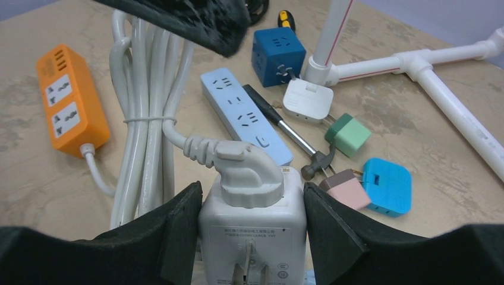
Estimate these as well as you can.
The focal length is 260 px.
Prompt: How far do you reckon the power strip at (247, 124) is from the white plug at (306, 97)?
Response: I'd say 10.1 centimetres.

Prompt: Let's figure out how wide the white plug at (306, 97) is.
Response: That'd be about 6.4 centimetres.

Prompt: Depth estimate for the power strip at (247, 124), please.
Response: 31.4 centimetres or so.

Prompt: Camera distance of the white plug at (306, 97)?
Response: Somewhere near 35.8 centimetres.

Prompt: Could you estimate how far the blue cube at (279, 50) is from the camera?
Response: That's 34.9 centimetres.

